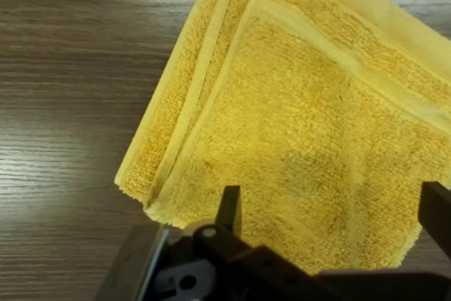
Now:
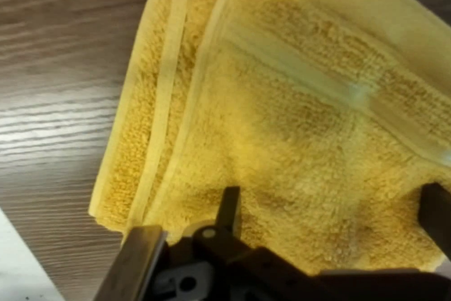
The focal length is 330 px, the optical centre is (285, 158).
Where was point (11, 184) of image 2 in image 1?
out of view
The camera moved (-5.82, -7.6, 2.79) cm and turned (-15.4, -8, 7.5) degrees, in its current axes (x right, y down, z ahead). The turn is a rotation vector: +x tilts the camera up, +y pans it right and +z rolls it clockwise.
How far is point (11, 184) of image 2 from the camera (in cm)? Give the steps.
Same point in image 1: out of view, so can't triangulate
Depth by eye ≈ 19.5 cm
